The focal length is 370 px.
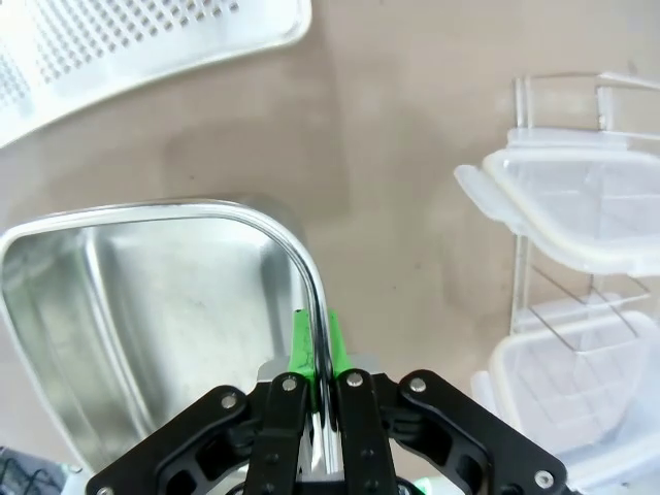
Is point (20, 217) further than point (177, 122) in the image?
Yes

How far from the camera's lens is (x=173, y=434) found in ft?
0.275

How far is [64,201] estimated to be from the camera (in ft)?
0.959

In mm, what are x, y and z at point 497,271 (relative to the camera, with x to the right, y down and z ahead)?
(145, 14, 303)

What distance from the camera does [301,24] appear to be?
0.240 meters

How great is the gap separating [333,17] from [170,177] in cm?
17.9

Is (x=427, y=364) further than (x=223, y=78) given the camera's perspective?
Yes

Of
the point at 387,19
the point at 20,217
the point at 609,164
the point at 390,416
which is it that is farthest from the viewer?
the point at 20,217

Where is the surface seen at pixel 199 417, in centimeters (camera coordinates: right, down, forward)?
(-3.5, 4.4, 9.1)

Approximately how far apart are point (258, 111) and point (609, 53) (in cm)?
31.0

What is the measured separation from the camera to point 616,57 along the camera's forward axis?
0.745 feet

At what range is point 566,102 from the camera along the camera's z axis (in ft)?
0.814

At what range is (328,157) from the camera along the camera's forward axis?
0.904 feet

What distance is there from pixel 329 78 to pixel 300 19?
2.06 inches

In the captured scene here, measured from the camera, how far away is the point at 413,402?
0.313ft

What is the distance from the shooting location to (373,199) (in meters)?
0.286

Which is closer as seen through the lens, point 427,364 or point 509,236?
point 509,236

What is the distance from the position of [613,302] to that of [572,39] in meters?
0.258

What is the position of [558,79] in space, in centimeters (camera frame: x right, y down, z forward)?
(18.6, -14.3, 24.2)

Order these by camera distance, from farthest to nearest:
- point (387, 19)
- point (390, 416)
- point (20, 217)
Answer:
1. point (20, 217)
2. point (387, 19)
3. point (390, 416)

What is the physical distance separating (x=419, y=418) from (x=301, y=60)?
0.813 feet

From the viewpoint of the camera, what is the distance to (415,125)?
0.264 metres

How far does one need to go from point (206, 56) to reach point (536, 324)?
1.216 feet
